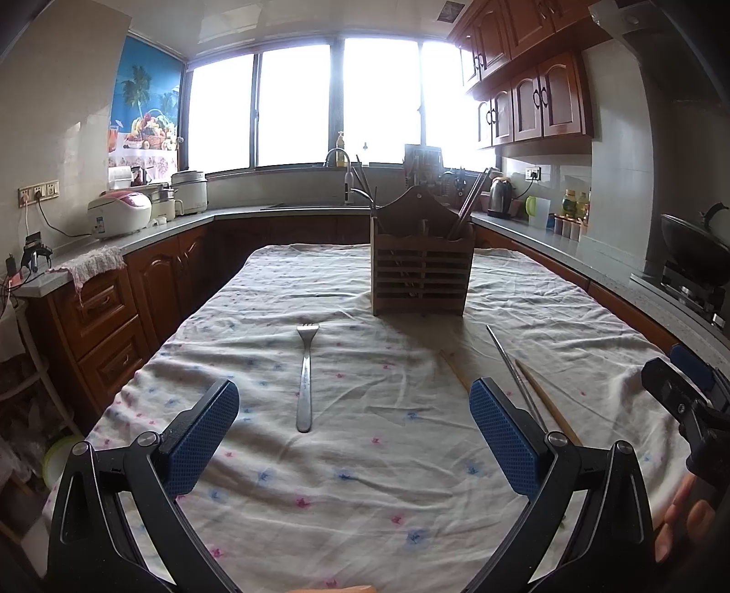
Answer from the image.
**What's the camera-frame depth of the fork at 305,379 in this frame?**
27.3 centimetres

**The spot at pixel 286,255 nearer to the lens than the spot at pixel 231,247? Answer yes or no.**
yes

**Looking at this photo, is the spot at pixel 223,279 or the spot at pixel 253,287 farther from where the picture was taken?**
the spot at pixel 223,279

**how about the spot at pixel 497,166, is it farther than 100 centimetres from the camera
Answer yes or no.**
yes

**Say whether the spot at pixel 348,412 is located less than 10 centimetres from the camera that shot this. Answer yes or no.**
no

